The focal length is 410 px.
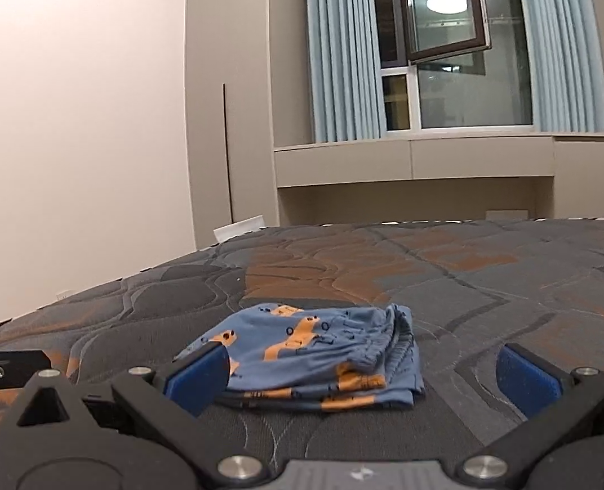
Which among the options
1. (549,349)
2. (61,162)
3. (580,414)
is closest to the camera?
(580,414)

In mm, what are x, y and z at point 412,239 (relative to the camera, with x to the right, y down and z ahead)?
(303, -14, 1121)

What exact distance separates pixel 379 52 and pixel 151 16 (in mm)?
1476

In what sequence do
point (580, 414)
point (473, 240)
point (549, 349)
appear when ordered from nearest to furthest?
1. point (580, 414)
2. point (549, 349)
3. point (473, 240)

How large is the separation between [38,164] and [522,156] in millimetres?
2117

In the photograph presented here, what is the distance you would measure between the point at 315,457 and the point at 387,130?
8.201ft

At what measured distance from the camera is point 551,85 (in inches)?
76.33

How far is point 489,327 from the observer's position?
1.558 ft

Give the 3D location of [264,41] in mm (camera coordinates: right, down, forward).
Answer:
(-230, -1088, 2063)

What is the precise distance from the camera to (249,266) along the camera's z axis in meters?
0.964

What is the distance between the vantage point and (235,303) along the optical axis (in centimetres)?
69.2

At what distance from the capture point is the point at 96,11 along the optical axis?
1624 mm

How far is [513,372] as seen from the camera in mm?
110

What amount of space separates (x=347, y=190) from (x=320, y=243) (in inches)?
47.84

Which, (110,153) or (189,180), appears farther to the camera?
(189,180)

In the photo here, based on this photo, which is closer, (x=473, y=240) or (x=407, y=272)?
(x=407, y=272)

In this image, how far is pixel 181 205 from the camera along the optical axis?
2303 millimetres

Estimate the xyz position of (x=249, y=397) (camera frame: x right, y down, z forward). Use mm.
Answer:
(-49, 134, 353)

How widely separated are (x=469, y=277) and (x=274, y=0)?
6.661ft

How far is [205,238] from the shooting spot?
2.381m

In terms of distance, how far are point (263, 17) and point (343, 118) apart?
781 millimetres

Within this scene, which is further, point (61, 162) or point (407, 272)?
point (61, 162)

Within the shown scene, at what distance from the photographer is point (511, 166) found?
1.723m
